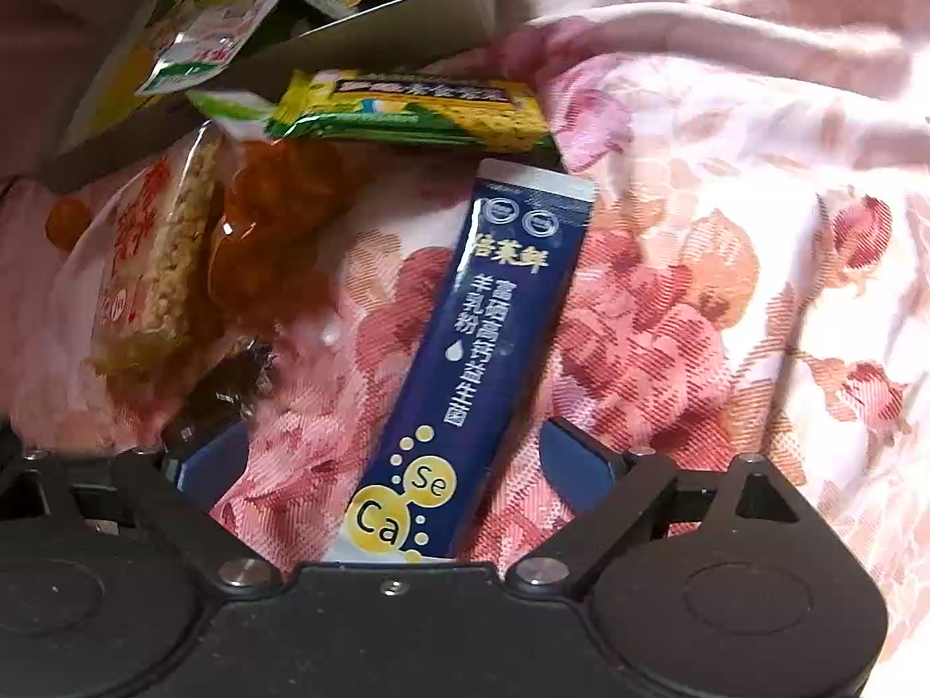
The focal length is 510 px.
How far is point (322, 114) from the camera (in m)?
0.173
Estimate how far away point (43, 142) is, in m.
0.388
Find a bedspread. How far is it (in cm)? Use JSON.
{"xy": [762, 74], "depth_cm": 16.2}
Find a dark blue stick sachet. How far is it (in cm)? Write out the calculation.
Location: (497, 325)
Endpoints: (419, 346), (531, 389)
Apparent span = sqrt((531 - 419)**2 + (389 - 346)**2) = 120 px
Real span ~ 3.9 cm
Distance from the camera = focal length * real span / apparent span = 510 * 3.9 / 120 = 16.6 cm
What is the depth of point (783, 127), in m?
0.149
